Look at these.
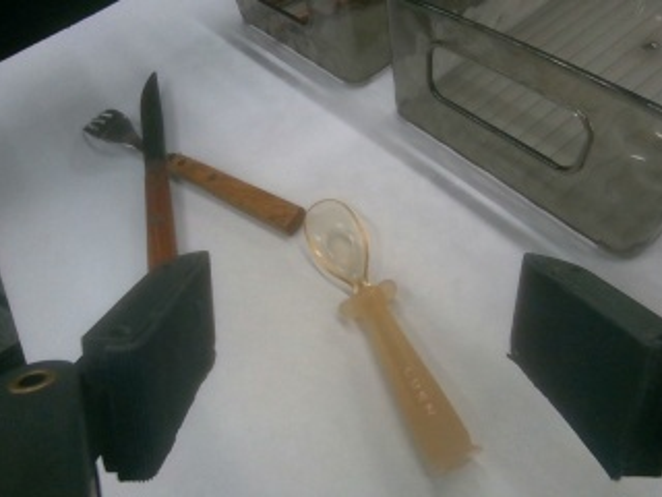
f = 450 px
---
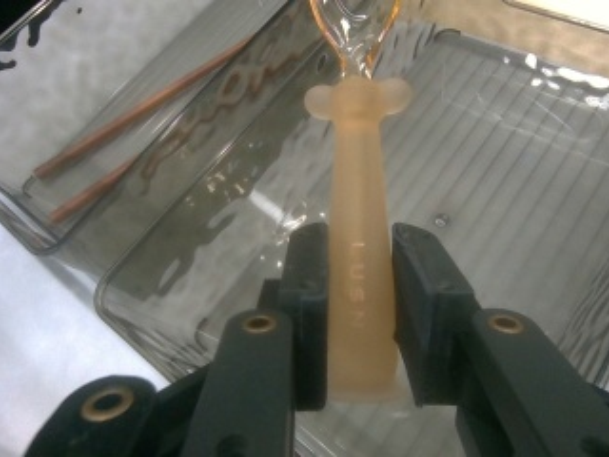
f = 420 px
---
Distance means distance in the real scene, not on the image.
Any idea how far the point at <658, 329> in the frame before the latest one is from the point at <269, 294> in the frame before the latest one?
Approximately 6.7 inches.

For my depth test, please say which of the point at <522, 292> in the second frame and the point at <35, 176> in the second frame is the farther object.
The point at <35, 176> in the second frame.

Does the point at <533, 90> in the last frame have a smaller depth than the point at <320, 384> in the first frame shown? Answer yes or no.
No.

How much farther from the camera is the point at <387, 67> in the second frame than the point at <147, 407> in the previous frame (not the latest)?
7.2 inches.

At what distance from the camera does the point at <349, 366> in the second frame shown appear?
Approximately 3.2 inches.

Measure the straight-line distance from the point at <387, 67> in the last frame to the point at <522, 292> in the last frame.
Approximately 5.9 inches.

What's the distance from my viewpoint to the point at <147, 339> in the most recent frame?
Approximately 6.4 inches.

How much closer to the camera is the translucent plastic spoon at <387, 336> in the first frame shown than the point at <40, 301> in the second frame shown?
2.9 inches.

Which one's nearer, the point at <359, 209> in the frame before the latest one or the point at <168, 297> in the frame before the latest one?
The point at <168, 297> in the frame before the latest one.

